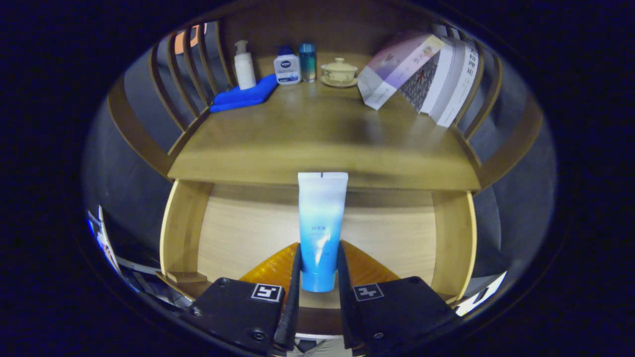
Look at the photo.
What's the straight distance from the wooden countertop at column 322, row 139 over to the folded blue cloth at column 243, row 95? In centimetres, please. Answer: Roughly 22.2 cm in a straight line.
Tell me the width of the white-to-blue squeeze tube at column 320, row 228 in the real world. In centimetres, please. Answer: Close to 3.2 cm.
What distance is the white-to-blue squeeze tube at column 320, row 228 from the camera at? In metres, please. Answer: It's 0.116 m away.
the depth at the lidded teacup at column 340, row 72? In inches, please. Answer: 10.0 in, roughly.
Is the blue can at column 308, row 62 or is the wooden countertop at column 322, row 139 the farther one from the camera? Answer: The blue can is further away.
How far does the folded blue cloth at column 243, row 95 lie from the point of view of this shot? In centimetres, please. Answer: 25.8 cm from the camera.
